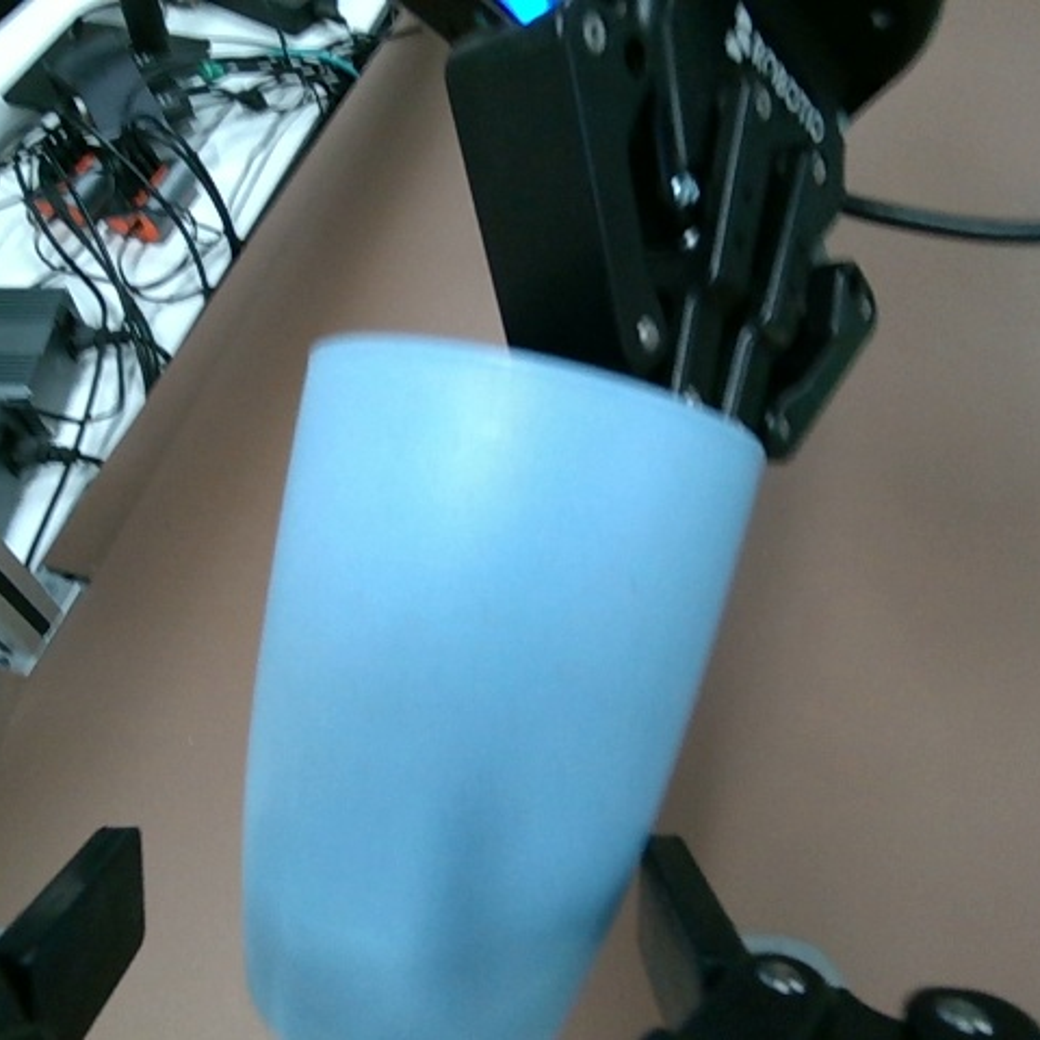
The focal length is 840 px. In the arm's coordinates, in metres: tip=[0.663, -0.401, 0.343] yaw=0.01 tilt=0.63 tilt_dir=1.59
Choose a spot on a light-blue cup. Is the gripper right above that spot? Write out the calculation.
Light-blue cup: at (510, 540)
Going straight down, the gripper lands at: (393, 846)
Offset right in the image: about 0.020 m
Offset up in the image: about 0.024 m
Image right, in the arm's axes = (cos(yaw), sin(yaw)) = (cos(0.01), sin(0.01)) = (1.000, 0.010)
Image up, in the arm's axes = (-sin(yaw), cos(yaw)) = (-0.010, 1.000)
Move = offset right * image right + offset up * image up = 0.020 * (1.000, 0.010) + 0.024 * (-0.010, 1.000) = (0.020, 0.024) m
New position = tip + move = (0.663, -0.401) + (0.020, 0.024) = (0.683, -0.377) m
Length of the move = sqrt(0.020^2 + 0.024^2) = 0.031 m
Lined up (within 0.02 m)? 0.031 >= 0.02, so no
